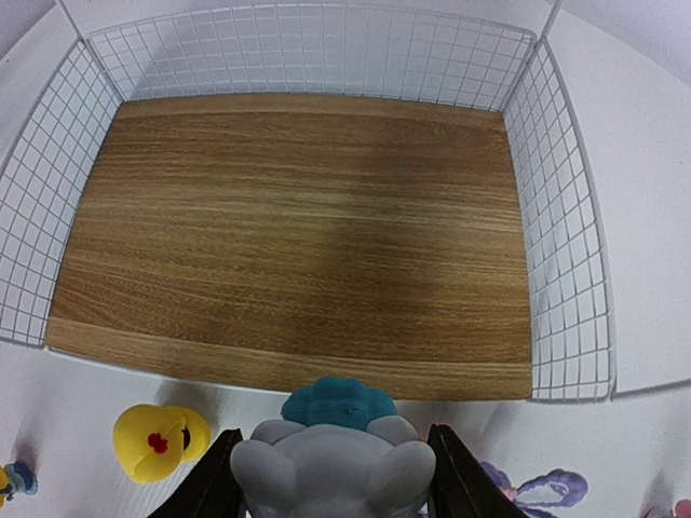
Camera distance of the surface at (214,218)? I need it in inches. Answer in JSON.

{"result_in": 8.1}

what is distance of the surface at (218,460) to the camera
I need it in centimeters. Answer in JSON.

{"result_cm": 7.5}

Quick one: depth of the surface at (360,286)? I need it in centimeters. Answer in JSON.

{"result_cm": 19.1}

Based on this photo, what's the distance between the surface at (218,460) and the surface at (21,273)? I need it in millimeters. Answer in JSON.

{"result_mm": 185}

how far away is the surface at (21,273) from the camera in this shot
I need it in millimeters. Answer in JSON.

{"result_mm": 163}

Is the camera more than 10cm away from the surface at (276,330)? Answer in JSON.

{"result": true}

